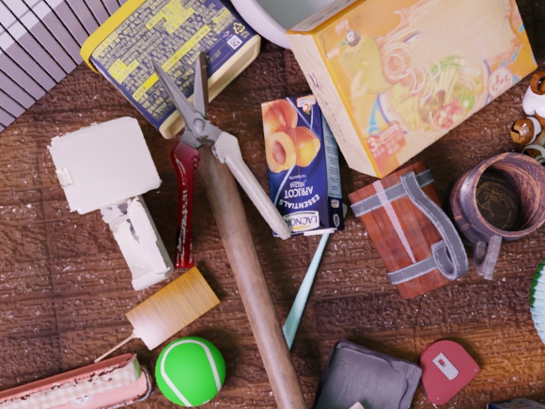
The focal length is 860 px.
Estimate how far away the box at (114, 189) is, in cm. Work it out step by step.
Opposite edges: (88, 126), (150, 287)
Actual size across the view ≈ 15.0 cm
Size in the image = √((150 - 88)² + (287 - 126)²) = 173 px
Distance from the camera = focal length · actual size / size in the image = 860 · 15.0 / 173 = 74.6 cm
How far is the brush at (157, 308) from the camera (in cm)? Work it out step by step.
Opposite edges: (94, 360), (207, 282)
Actual size across the view ≈ 13.3 cm
Size in the image = √((207 - 94)² + (360 - 282)²) = 137 px
Distance from the camera = focal length · actual size / size in the image = 860 · 13.3 / 137 = 83.5 cm
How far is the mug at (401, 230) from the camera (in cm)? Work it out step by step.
Opposite edges: (385, 177), (435, 289)
Actual size across the view ≈ 11.3 cm
Size in the image = √((435 - 385)² + (289 - 177)²) = 123 px
Distance from the camera = focal length · actual size / size in the image = 860 · 11.3 / 123 = 79.0 cm
